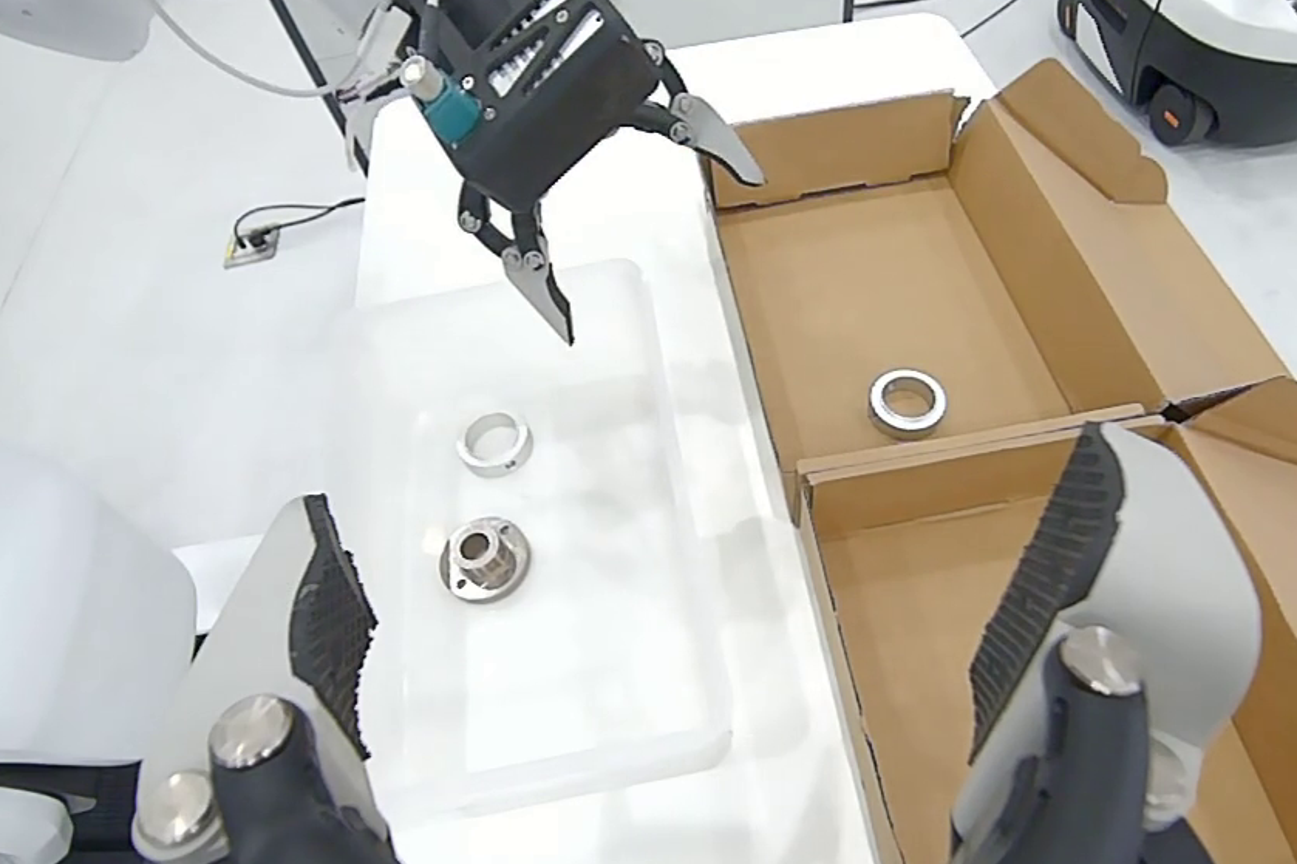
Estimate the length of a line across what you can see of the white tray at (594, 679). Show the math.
Physical span ~ 31.6 cm
Opposite edges: (470, 290), (562, 796)
Apparent span = sqrt((562 - 470)**2 + (796 - 290)**2) = 514 px
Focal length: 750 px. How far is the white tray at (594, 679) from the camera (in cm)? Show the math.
Depth = focal length * physical span / apparent span = 750 * 31.6 / 514 = 46.1 cm
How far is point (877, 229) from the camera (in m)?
0.601
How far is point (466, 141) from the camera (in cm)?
22.4
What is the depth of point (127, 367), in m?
1.487
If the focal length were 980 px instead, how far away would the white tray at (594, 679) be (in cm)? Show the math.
Depth = focal length * physical span / apparent span = 980 * 31.6 / 514 = 60.2 cm
